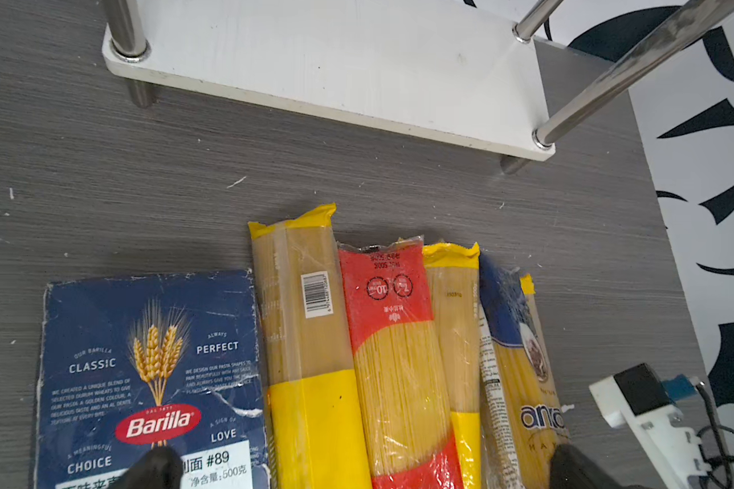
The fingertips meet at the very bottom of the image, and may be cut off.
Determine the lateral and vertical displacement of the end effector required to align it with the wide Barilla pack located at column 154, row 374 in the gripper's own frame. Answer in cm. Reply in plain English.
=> Go 13.8 centimetres to the left and 9.9 centimetres down.
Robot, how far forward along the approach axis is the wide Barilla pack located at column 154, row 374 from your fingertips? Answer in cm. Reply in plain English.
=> 13.6 centimetres forward.
